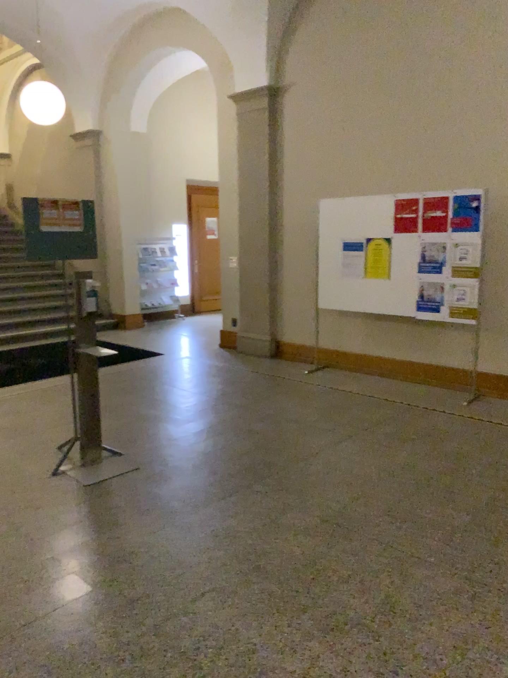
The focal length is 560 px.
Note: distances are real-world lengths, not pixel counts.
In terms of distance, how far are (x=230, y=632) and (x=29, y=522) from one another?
1459mm

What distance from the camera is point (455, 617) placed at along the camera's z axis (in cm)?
232

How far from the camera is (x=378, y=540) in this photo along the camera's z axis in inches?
114

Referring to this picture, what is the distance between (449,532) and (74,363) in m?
2.60

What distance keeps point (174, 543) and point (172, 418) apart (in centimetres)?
196

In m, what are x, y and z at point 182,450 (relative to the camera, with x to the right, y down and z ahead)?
(-0.51, 0.87, 4.12)

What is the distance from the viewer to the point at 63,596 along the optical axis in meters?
2.48

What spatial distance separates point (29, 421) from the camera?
476cm

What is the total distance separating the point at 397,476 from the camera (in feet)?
12.0

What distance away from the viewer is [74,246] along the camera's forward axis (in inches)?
151

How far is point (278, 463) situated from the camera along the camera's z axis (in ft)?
12.7

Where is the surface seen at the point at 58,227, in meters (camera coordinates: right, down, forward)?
(-1.31, -0.70, 3.81)

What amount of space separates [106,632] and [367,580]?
116 centimetres

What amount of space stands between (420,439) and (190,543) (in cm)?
212

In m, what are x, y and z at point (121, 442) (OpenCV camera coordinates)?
(-0.99, 0.84, 4.26)

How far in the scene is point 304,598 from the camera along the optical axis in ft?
8.00

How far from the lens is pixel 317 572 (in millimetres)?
2631
